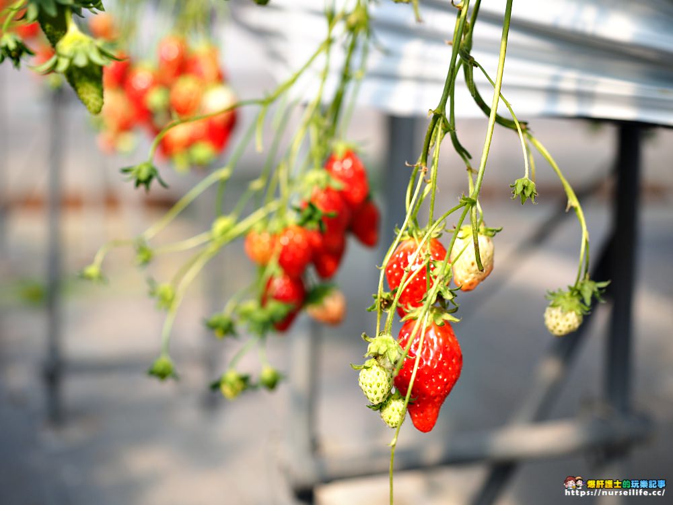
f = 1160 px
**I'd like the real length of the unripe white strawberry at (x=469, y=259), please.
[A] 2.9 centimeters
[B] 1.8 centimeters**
[A] 2.9 centimeters

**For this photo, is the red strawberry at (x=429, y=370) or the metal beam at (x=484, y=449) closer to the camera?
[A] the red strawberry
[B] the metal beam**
[A] the red strawberry

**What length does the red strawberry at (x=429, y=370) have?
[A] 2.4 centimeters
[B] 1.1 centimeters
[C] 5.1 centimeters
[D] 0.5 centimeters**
[C] 5.1 centimeters

